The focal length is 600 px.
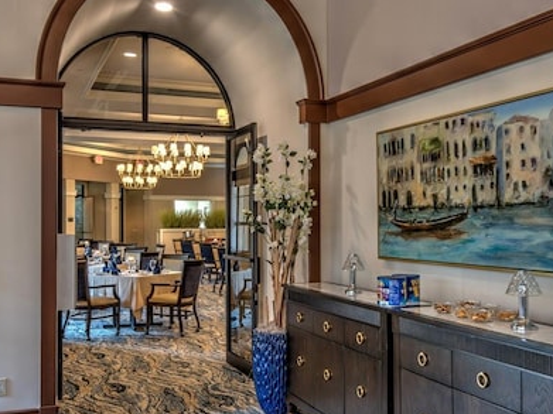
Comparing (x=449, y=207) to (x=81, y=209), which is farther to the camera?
(x=81, y=209)

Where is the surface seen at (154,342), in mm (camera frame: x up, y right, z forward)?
(-1642, -1470, 7173)

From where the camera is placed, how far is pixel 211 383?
539 cm

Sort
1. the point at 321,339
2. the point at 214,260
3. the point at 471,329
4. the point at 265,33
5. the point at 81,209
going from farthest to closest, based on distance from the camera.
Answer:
the point at 81,209
the point at 214,260
the point at 265,33
the point at 321,339
the point at 471,329

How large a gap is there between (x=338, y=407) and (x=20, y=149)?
8.86ft

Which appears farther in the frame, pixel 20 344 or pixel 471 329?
pixel 20 344

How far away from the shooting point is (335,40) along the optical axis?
485 centimetres

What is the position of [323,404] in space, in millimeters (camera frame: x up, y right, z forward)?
(-1302, 307, 3887)

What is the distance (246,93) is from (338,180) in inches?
62.0

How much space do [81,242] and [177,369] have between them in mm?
8526

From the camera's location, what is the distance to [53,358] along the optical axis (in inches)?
160

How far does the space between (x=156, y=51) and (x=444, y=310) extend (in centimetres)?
401

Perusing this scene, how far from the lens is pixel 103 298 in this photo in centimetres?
767

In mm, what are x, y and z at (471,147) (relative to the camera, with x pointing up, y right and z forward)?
(322, 1061, 3248)

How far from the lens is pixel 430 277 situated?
363 cm

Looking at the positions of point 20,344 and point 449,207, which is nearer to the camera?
point 449,207

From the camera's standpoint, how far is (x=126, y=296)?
778cm

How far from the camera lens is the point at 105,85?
5.67 m

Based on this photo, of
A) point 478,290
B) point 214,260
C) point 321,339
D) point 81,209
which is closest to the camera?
point 478,290

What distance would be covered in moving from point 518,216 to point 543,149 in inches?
14.0

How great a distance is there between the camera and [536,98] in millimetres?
2840

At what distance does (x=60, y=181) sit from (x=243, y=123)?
2.01 meters

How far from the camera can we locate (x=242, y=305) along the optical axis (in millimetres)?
5838
